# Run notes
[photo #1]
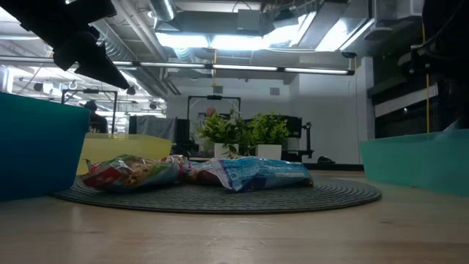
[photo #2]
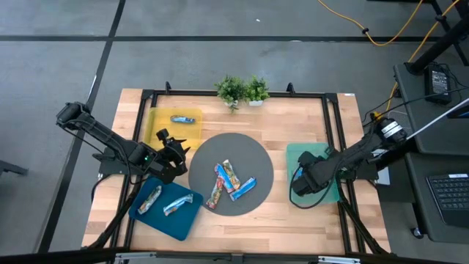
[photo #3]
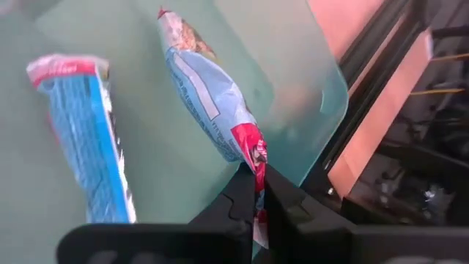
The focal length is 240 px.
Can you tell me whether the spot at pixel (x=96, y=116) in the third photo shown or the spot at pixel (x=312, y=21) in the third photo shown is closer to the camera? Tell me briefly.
The spot at pixel (x=96, y=116) in the third photo shown sits closer.

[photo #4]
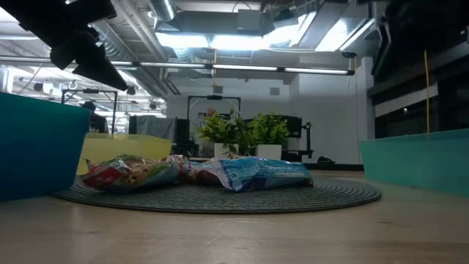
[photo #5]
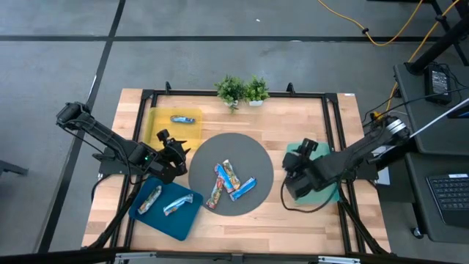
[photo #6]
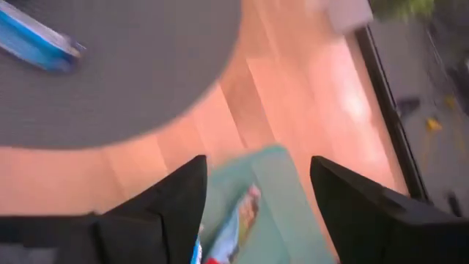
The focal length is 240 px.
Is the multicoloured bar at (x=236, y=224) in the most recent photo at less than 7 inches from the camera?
No

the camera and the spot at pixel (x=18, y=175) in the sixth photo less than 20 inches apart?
Yes

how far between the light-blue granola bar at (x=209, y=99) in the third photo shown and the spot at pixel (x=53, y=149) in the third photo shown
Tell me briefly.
Roughly 4.2 inches in a straight line.

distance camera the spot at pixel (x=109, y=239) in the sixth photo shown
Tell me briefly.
I'd say 1.7 inches.

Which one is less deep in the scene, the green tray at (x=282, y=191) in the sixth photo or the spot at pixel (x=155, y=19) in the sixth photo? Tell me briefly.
The spot at pixel (x=155, y=19) in the sixth photo is closer.

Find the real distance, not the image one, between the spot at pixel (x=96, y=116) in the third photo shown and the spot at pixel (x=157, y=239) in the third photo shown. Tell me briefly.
roughly 4.0 inches

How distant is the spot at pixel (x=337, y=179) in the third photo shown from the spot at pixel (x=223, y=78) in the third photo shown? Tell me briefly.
Roughly 10.7 inches.

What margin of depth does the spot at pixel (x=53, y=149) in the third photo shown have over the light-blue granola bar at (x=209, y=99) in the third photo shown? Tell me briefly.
Roughly 1.6 inches.

